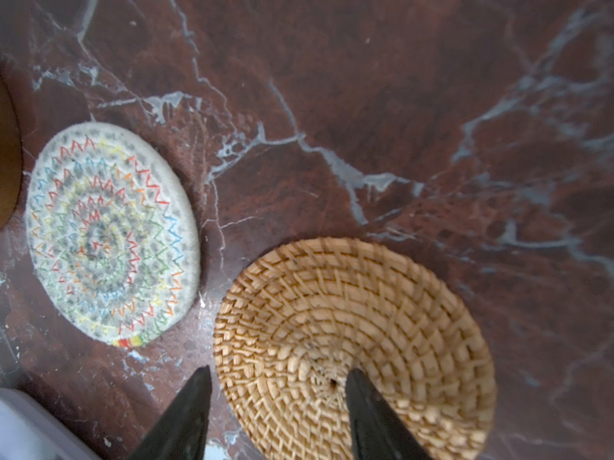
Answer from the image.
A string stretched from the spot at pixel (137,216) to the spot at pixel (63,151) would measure 5.0 cm.
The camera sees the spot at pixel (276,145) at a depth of 10.0 cm.
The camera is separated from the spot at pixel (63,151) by 11.1 cm.
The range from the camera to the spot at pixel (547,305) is 9.2 cm.
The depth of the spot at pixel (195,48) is 10.0 cm.
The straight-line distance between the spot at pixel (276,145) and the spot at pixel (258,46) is 3.4 cm.
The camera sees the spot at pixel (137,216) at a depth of 11.0 cm.
